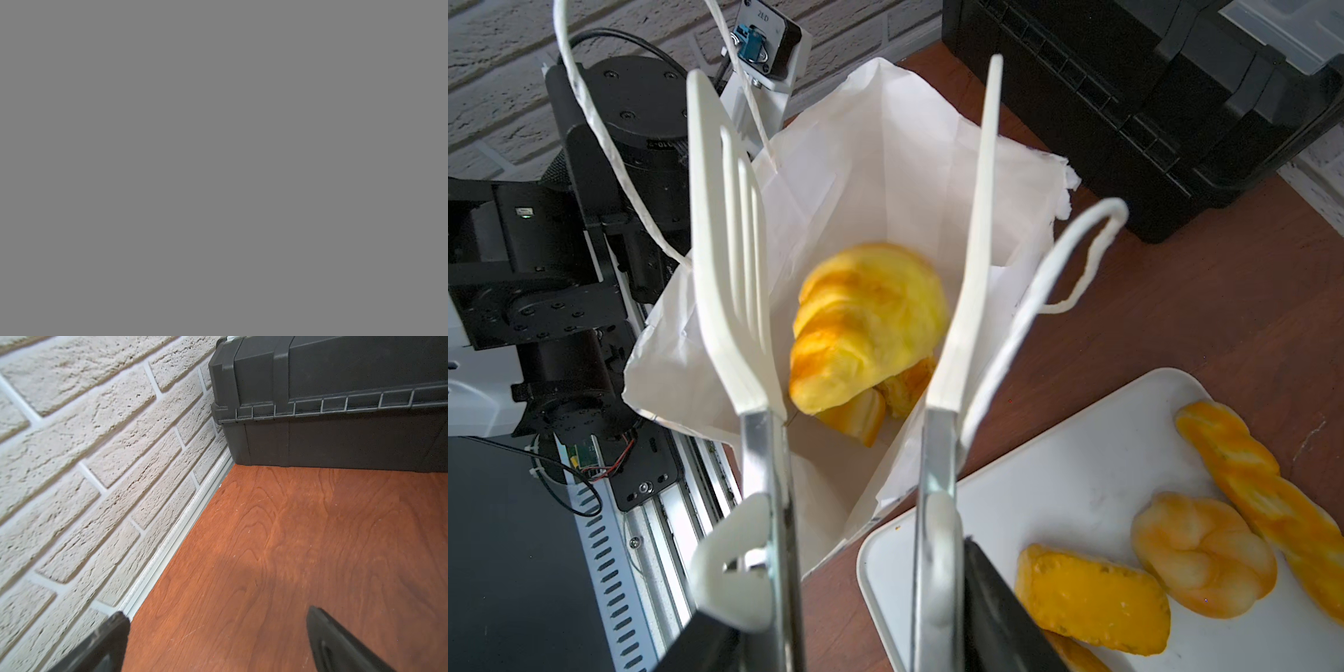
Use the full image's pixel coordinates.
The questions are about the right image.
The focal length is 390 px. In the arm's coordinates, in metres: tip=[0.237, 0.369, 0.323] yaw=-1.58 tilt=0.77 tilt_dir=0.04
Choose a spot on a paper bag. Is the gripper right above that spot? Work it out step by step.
Paper bag: at (897, 152)
Spot straight below the gripper: (880, 501)
Error right in the picture ≈ 0.014 m
Error up in the picture ≈ 0.191 m
Picture right, in the arm's axes = (cos(yaw), sin(yaw)) = (cos(-1.58), sin(-1.58)) = (-0.009, -1.000)
Picture up, in the arm's axes = (-sin(yaw), cos(yaw)) = (1.000, -0.009)
Move = error right × picture right + error up × picture up = 0.014 × (-0.009, -1.000) + 0.191 × (1.000, -0.009) = (0.191, -0.016) m
New position = tip + move = (0.237, 0.369) + (0.191, -0.016) = (0.428, 0.353) m
Distance to move = √(0.191² + (-0.016)²) = 0.192 m
Lined up (within 0.02 m)? 0.192 ≥ 0.02, so no
